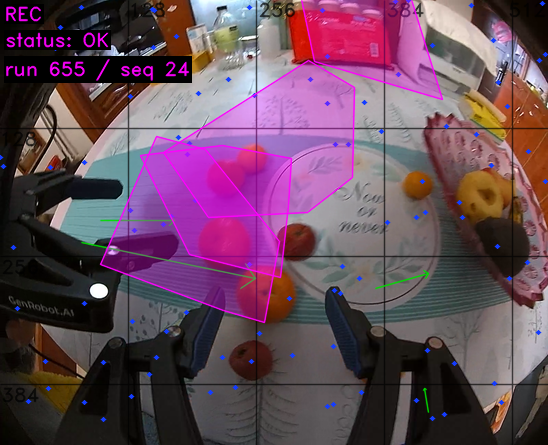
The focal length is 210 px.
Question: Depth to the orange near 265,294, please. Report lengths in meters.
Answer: Looks like 0.139 metres.

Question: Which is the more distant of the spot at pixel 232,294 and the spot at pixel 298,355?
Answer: The spot at pixel 232,294 lies farther out.

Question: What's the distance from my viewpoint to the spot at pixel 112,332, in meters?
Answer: Roughly 0.162 metres from the viewpoint.

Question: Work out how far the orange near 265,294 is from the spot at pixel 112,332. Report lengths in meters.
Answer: ~0.190 metres

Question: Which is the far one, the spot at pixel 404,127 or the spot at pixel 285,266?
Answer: I think the spot at pixel 404,127.

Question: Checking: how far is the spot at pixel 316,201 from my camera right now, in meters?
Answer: Around 0.211 metres.

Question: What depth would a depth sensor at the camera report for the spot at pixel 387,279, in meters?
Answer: Roughly 0.171 metres from the viewpoint.

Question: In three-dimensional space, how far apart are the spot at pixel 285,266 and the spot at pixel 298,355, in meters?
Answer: Roughly 0.079 metres.

